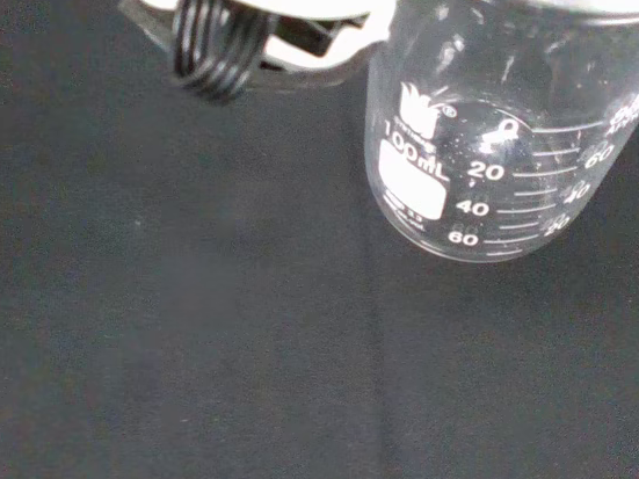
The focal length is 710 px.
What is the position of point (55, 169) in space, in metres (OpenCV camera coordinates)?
(-0.101, -0.027, 0.273)

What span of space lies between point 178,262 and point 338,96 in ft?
0.372

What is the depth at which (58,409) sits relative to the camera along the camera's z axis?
8.90 inches

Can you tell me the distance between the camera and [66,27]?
1.026 ft

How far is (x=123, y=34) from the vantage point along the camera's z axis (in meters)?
0.317

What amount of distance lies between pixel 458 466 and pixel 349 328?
6.0 cm

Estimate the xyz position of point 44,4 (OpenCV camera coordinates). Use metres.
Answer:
(-0.122, -0.105, 0.317)

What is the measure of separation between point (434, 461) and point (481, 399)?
0.031 metres

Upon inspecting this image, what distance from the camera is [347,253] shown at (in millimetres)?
280

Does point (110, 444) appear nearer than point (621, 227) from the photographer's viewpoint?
Yes

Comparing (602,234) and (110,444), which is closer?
(110,444)

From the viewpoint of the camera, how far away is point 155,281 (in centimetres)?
25.6

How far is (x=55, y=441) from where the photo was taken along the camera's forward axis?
221 mm

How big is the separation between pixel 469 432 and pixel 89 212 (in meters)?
0.160

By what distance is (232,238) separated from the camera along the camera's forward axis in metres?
0.273

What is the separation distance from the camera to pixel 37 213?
0.261 meters

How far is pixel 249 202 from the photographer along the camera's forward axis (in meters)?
0.283

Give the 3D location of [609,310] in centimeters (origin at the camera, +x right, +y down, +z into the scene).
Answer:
(11.7, 2.9, 29.0)

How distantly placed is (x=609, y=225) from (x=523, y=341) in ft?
0.248

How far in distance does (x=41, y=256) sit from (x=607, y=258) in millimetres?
226
